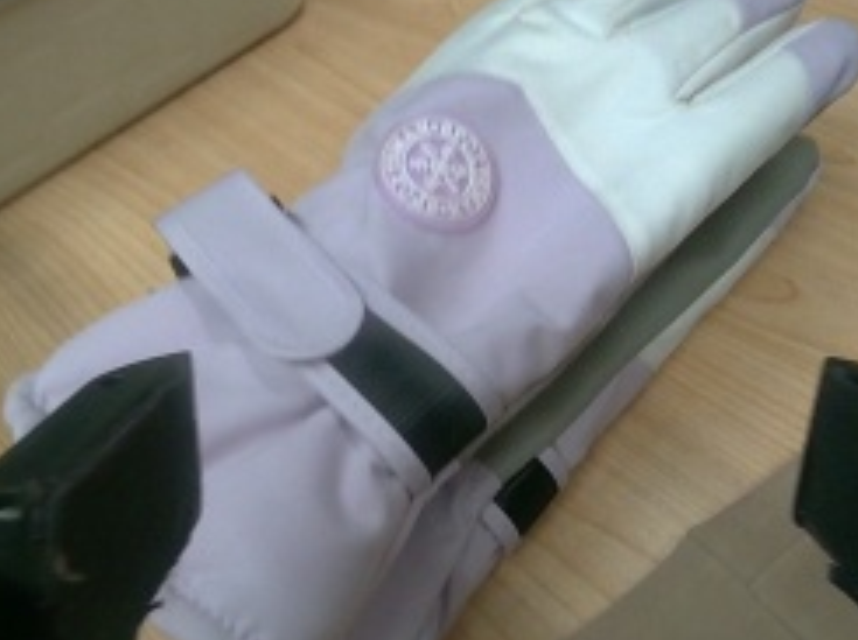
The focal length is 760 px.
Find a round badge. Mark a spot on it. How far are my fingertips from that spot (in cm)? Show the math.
Where the fingertips would meet: at (482, 407), depth ~ 11.2 cm
Round badge: at (436, 173), depth ~ 17.5 cm
Ahead = object depth - fingertip depth = 17.5 - 11.2 = 6.3 cm
Right of the fingertips ~ -0.6 cm
Down from the fingertips ~ -5.0 cm
Total distance = sqrt(ahead**2 + right**2 + down**2) = sqrt(6.3**2 + (-0.6)**2 + (-5.0)**2) = 8.1 cm
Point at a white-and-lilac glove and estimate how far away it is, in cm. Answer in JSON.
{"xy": [478, 515], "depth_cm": 17.8}
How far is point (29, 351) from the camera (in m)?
0.271
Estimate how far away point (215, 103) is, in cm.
34.5
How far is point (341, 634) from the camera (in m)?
0.141
